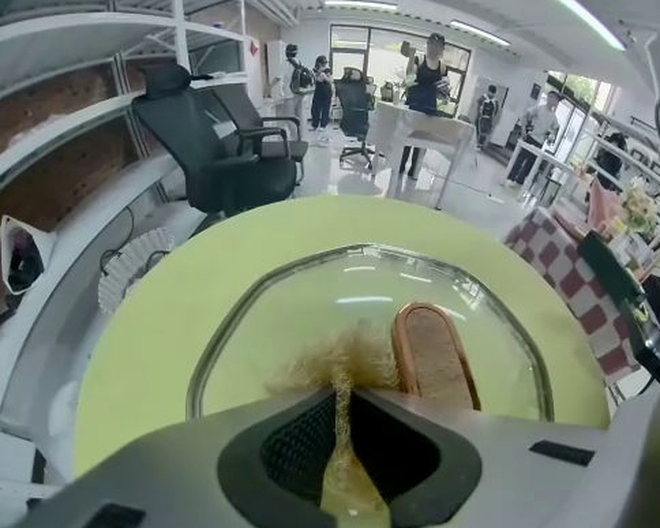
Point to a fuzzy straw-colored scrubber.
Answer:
[326, 354]

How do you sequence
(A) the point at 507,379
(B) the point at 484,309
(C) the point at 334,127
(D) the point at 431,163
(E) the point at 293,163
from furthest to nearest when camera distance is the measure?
(C) the point at 334,127 > (D) the point at 431,163 > (E) the point at 293,163 > (B) the point at 484,309 > (A) the point at 507,379

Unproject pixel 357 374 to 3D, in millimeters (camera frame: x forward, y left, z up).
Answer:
(97, -14, -57)

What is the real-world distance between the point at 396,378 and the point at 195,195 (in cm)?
117.5

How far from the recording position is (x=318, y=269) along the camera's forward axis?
0.224 meters

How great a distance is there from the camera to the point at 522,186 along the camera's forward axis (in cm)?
277.5

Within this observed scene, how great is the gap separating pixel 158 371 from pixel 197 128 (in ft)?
4.408

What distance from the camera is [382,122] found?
1641 millimetres

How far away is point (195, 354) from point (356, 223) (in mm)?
250

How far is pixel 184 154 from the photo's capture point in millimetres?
860

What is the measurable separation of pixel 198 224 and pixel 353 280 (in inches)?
59.60

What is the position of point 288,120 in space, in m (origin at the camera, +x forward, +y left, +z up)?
(1.672, 0.376, 1.286)

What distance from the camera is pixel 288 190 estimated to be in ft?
3.462

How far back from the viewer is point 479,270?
232mm

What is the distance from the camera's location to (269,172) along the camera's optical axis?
114.9 cm

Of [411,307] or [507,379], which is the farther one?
[507,379]

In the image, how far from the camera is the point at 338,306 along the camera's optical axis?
0.632ft

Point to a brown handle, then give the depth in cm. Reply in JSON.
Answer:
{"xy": [432, 354], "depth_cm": 8.9}
